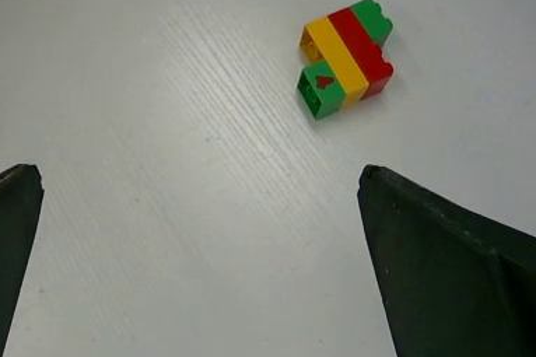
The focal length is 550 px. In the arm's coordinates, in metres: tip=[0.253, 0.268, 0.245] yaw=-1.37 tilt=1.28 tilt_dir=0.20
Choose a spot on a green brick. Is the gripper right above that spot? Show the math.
Green brick: at (323, 95)
Where the gripper would land: (209, 281)
Gap right in the image ≈ 0.083 m
Gap up in the image ≈ 0.121 m
Image right, in the arm's axes = (cos(yaw), sin(yaw)) = (cos(-1.37), sin(-1.37)) = (0.199, -0.980)
Image up, in the arm's axes = (-sin(yaw), cos(yaw)) = (0.980, 0.199)
Move = gap right · image right + gap up · image up = 0.083 · (0.199, -0.980) + 0.121 · (0.980, 0.199) = (0.135, -0.057) m
Goal = tip + move = (0.253, 0.268) + (0.135, -0.057) = (0.388, 0.211) m
Length of the move = √(0.135² + (-0.057)²) = 0.147 m
Lined up (within 0.02 m)? 0.147 ≥ 0.02, so no
